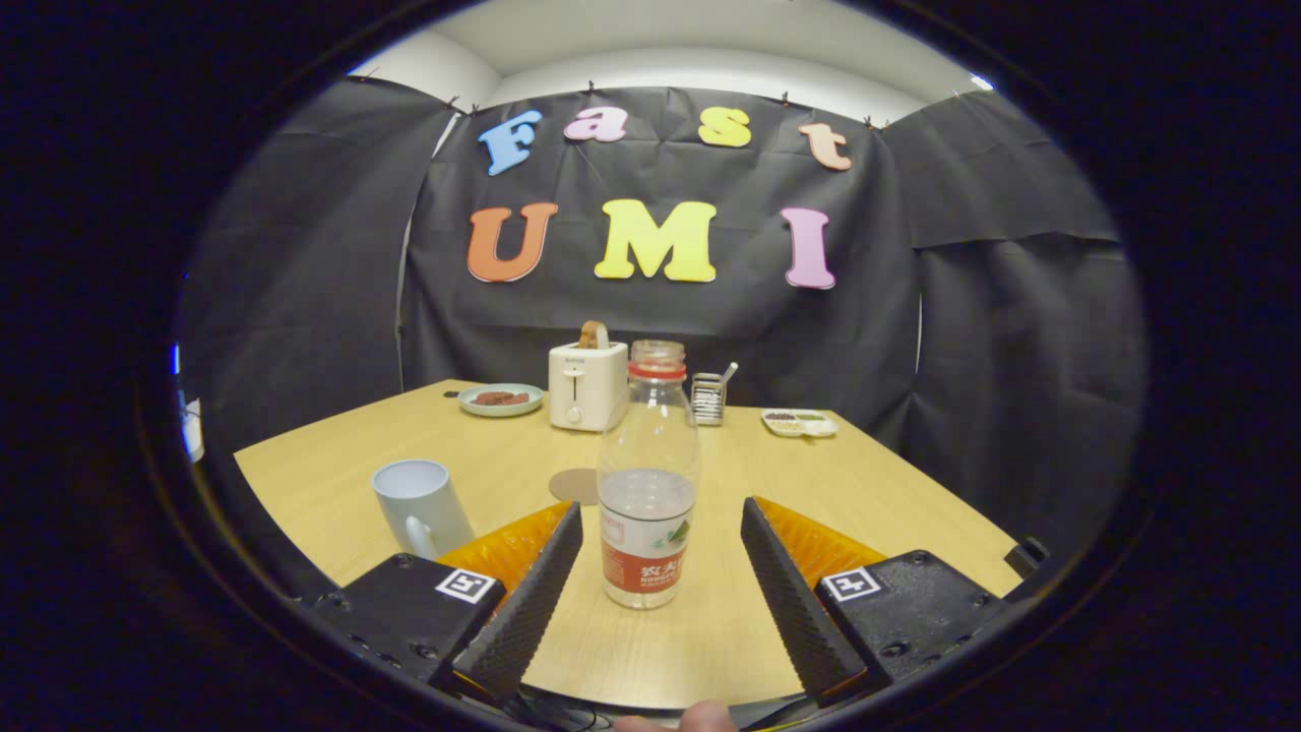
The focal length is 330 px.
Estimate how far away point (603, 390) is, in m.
0.575
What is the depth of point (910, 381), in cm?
87.9
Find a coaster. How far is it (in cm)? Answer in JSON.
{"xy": [571, 486], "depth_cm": 37.7}
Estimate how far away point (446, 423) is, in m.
0.545
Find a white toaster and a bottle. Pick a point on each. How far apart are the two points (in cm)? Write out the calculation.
White toaster: at (584, 369), depth ≈ 56.7 cm
Bottle: at (647, 469), depth ≈ 16.7 cm
Offset across the image ≈ 14.3 cm
Depth offset = 56.7 - 16.7 = 40.0 cm
Straight-line distance = √(offset across the image² + depth offset²) = √(14.3² + 40.0²) = 42.5 cm
